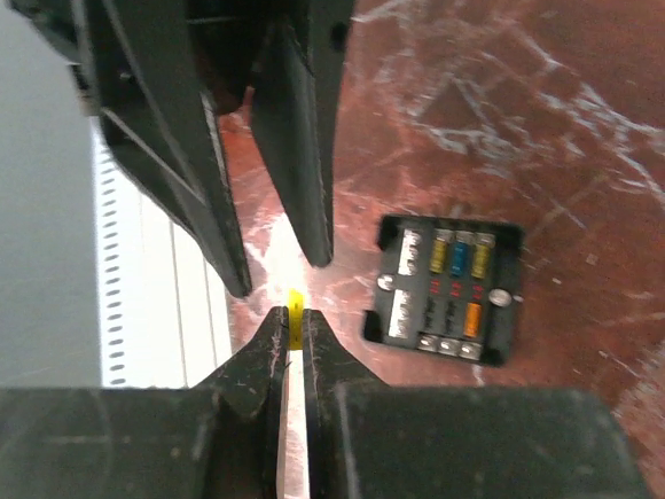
**Teleop here, how wide is the black fuse box seen at [447, 291] so I can set the jaws?**
about 0.086 m

**What is the direct line distance between the blue fuse seen at [460, 258] and the black fuse box seen at [447, 291]?**
about 0.022 m

**Find the distance between the blue fuse seen at [460, 258] and the camera.**
about 0.271 m

**Along the viewing direction, how far away is the yellow fuse seen at [441, 241]?**
about 0.277 m

**What depth would a depth sensor at the camera report for the black fuse box seen at [447, 291]?**
about 0.274 m

